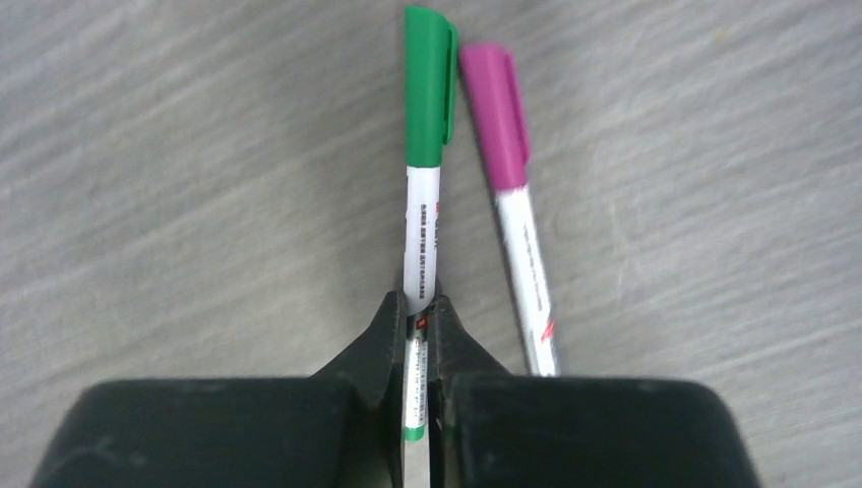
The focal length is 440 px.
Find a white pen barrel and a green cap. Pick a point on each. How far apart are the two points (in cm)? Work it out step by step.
White pen barrel: at (512, 200), depth ≈ 13.1 cm
Green cap: at (432, 35), depth ≈ 11.4 cm
Gap in the image plane ≈ 4.8 cm
Depth gap = 13.1 − 11.4 = 1.7 cm
Straight-line distance = √(gap in the image plane² + depth gap²) = √(4.8² + 1.7²) = 5.1 cm
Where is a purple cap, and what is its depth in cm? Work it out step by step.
Position in the image: (486, 58)
Edges: (483, 44), (515, 188)
Apparent size = √((515 − 483)² + (188 − 44)²) = 148 px
True size ≈ 4.0 cm
Distance from the camera = focal length × true size / apparent size = 440 × 4.0 / 148 = 11.9 cm
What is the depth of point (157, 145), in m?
0.138
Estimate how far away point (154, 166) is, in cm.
14.0
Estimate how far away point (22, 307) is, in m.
0.160
